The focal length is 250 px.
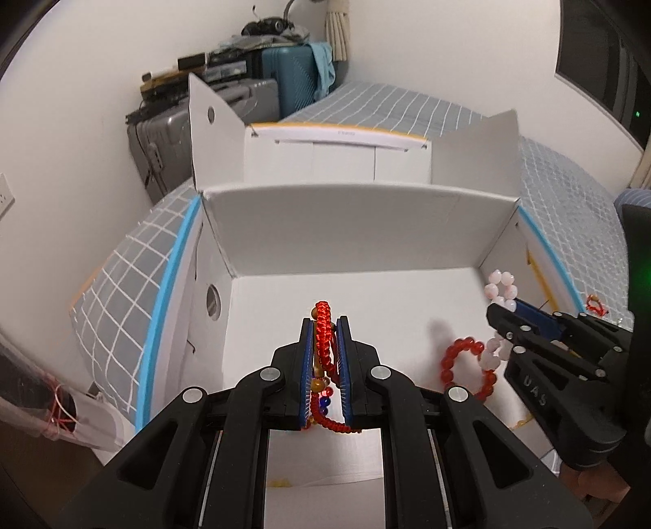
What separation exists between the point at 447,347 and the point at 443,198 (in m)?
0.150

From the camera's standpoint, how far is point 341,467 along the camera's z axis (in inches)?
6.29

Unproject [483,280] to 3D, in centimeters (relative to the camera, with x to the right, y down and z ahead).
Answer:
(21.5, 1.8, 28.6)

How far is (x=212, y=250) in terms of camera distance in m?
0.212

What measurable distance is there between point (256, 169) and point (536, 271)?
42.0 centimetres

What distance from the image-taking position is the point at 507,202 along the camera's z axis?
212mm

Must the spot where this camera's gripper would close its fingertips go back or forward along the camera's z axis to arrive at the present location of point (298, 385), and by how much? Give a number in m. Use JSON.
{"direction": "back", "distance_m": 0.058}

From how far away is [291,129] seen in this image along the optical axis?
37.1cm

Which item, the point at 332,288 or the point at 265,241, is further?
the point at 332,288

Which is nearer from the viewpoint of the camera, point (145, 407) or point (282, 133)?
point (145, 407)

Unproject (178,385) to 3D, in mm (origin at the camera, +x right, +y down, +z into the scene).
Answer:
(-91, 75, 125)

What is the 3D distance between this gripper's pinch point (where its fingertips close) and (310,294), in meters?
0.136

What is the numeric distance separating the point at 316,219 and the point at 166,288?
13.7cm

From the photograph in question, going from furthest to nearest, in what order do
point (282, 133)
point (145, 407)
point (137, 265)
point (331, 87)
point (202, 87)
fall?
point (331, 87)
point (282, 133)
point (137, 265)
point (202, 87)
point (145, 407)

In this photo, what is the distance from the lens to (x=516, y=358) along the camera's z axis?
9.1 cm

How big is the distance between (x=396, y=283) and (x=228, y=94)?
0.636 m

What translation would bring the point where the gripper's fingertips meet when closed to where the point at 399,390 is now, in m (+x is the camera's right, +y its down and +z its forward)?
(0.023, 0.002, -0.065)

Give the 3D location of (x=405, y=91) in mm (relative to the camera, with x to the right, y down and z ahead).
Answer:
(355, -761, 846)

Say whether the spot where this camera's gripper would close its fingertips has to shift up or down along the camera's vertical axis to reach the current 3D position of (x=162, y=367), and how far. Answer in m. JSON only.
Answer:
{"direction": "down", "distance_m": 0.021}

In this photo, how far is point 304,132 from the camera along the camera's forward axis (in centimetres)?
37.4

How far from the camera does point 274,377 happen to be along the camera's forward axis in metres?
0.072

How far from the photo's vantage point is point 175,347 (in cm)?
12.8

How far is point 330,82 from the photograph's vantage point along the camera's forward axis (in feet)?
2.691

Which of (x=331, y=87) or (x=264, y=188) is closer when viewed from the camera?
(x=264, y=188)

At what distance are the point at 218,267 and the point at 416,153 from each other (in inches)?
15.26

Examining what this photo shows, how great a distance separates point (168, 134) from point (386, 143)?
1.515ft

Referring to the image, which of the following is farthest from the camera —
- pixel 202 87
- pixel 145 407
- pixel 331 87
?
pixel 331 87
